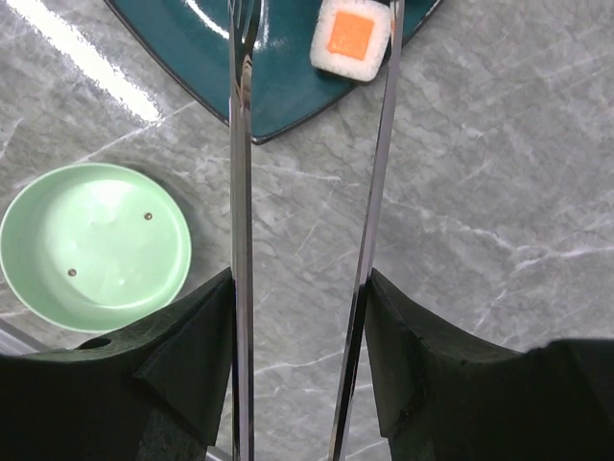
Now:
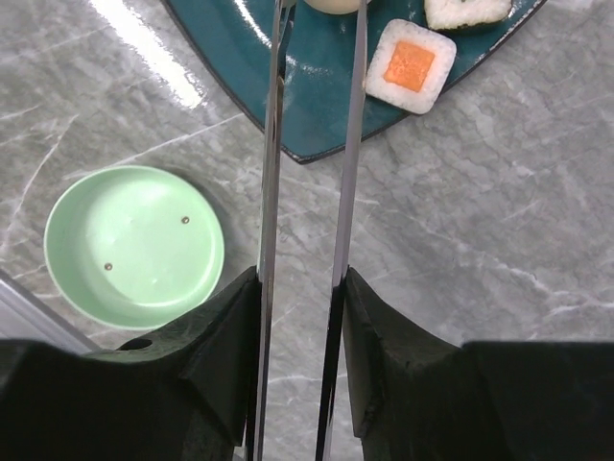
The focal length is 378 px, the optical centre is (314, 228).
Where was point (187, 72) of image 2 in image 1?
[133, 64]
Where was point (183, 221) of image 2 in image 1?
[146, 217]
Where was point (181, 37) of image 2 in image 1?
[123, 29]
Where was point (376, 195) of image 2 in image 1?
[336, 170]
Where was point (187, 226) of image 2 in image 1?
[150, 222]
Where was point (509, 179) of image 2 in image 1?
[461, 141]
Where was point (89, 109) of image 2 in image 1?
[34, 112]
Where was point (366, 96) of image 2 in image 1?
[315, 70]
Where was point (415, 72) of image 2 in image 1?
[357, 41]
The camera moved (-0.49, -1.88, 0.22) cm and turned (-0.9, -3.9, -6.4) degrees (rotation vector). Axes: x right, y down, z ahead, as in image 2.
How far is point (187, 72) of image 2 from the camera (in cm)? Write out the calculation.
In image 1: (133, 64)
Lens distortion: small
Without the rotation = (133, 64) rotated by (0.9, 3.9, 6.4) degrees = (182, 44)
Disparity in y = 44 - 72 = -28 px
Pixels from centre = 44 - 228 = -184 px
Depth = (focal length * move down - pixels from centre * move ahead) / disparity = (378 * (-1.88) - (-184) * 0.22) / (-28) = (-710.64 - (-40.48)) / (-28) = -670.16 / (-28) = 23.9 cm
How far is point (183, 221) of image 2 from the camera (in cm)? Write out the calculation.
In image 1: (146, 217)
Lens distortion: small
Without the rotation = (146, 217) rotated by (0.9, 3.9, 6.4) degrees = (178, 195)
Disparity in y = 195 - 221 = -26 px
Pixels from centre = 195 - 228 = -33 px
Depth = (focal length * move down - pixels from centre * move ahead) / disparity = (378 * (-1.88) - (-33) * 0.22) / (-26) = (-710.64 - (-7.26)) / (-26) = -703.38 / (-26) = 27.1 cm
